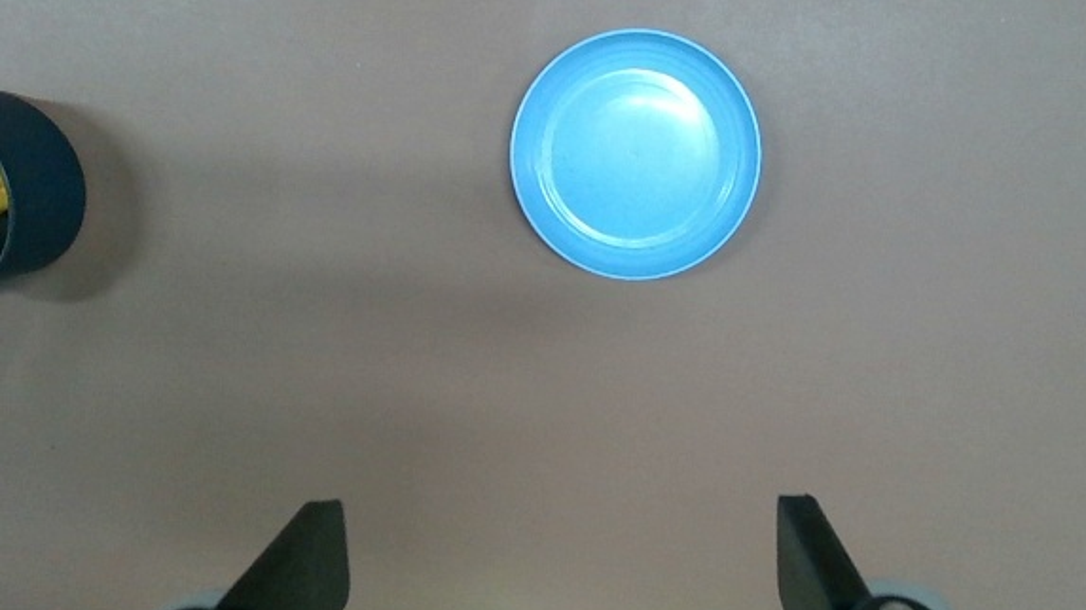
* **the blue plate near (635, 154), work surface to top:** 1.6 cm
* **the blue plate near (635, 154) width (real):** 19.6 cm
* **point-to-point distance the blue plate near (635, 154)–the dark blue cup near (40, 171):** 47.1 cm
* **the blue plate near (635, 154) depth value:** 59.6 cm
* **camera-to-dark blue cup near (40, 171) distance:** 57.3 cm
